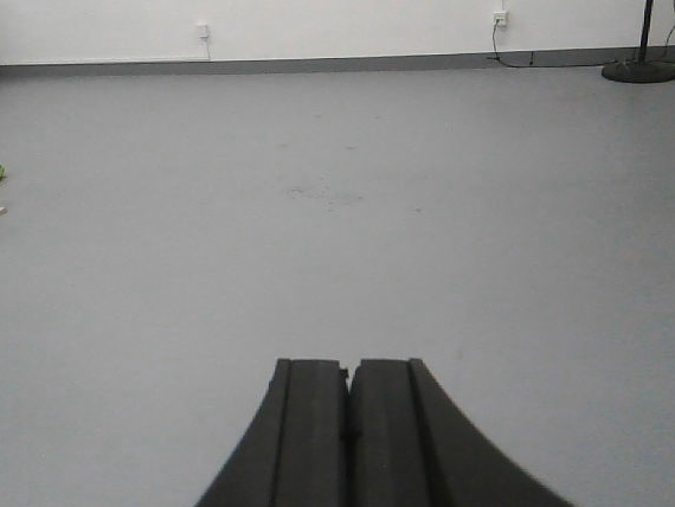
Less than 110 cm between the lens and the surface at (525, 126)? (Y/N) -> N
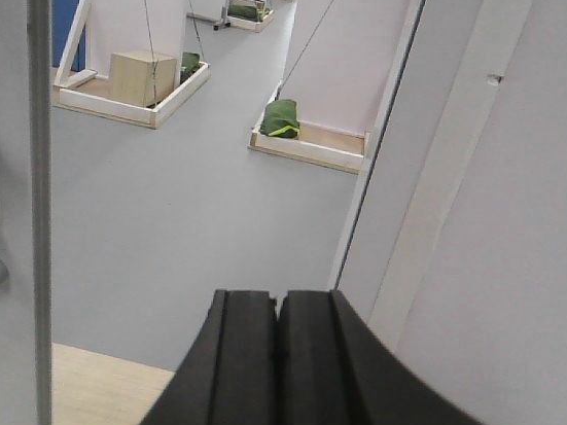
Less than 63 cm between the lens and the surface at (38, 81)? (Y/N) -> Y
